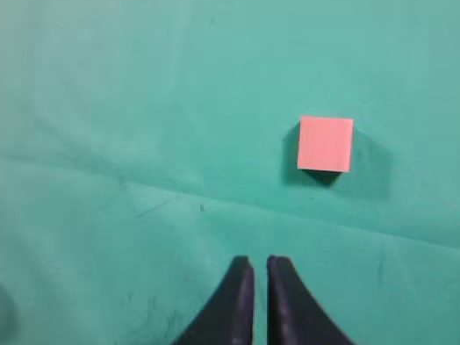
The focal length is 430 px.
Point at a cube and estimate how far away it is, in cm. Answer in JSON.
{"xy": [325, 137], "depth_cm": 25.9}
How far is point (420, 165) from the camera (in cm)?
28.3
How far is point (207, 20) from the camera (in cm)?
29.1
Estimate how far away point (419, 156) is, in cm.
28.2
